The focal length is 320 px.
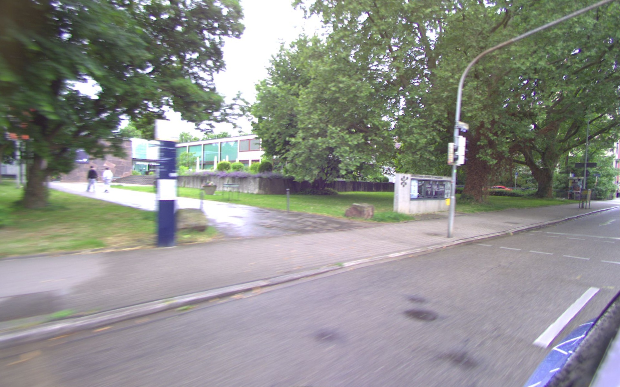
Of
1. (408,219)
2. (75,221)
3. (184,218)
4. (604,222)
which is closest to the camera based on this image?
(184,218)

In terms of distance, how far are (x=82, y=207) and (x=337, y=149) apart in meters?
11.6

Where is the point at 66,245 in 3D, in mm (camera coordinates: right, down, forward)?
(-4399, 997, 5898)

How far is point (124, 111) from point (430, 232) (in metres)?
12.4

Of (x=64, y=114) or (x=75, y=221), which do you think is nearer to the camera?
(x=75, y=221)

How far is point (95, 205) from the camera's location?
12762mm

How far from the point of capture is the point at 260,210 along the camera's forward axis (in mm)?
14034

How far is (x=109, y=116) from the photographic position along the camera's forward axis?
435 inches

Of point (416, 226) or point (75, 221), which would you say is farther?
point (416, 226)

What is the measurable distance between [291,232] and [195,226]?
276 centimetres

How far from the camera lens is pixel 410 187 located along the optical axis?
1456 centimetres

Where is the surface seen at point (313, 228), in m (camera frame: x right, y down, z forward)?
(0.25, 1.18, 10.23)

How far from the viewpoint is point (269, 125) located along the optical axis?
2180 centimetres

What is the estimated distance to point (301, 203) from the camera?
744 inches

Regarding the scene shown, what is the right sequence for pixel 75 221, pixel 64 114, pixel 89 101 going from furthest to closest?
pixel 89 101
pixel 64 114
pixel 75 221

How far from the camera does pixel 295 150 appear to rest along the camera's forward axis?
1924 cm

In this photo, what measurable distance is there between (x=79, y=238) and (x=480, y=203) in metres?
21.4

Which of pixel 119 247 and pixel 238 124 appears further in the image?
pixel 238 124

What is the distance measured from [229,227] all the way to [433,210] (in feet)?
35.9

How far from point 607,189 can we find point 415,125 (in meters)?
44.7

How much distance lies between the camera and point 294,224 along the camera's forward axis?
1054 cm

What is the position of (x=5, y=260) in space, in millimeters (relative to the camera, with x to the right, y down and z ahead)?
(-4816, 1087, 5131)

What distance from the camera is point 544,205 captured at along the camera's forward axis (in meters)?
25.0
